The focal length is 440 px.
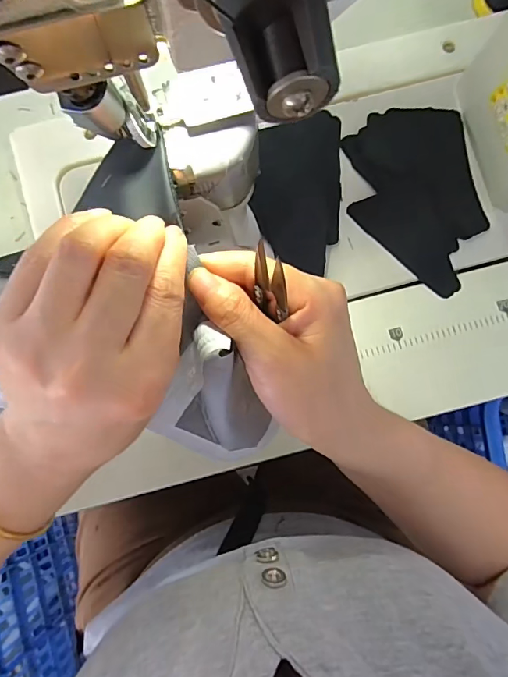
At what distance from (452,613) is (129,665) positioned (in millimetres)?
154

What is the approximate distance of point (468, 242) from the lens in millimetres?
393

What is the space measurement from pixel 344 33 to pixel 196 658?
55.5 centimetres

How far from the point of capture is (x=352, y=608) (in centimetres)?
21.6

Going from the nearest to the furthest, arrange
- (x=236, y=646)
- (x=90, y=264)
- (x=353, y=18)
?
(x=90, y=264) → (x=236, y=646) → (x=353, y=18)

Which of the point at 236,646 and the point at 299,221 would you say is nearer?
the point at 236,646

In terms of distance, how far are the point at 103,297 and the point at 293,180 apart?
264mm

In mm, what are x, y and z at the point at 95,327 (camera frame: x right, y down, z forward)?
(-58, -4, 164)

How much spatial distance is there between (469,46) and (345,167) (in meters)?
0.163

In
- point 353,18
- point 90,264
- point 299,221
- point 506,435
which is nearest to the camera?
point 90,264

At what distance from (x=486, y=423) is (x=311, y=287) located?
0.437 m

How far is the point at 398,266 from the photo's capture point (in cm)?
38.9

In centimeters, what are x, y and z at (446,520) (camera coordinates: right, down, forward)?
(12.3, 11.6, 28.5)

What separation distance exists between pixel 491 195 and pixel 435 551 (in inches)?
11.85

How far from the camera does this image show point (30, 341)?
16.5cm

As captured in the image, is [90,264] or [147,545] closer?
[90,264]

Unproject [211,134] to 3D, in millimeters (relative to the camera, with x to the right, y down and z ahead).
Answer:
(-21, -102, 220)

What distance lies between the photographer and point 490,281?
389 millimetres

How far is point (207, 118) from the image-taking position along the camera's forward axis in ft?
0.689

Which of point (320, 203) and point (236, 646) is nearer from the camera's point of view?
point (236, 646)

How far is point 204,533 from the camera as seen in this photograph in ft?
1.447

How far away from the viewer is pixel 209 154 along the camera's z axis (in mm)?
220

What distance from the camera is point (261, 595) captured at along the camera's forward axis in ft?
0.704
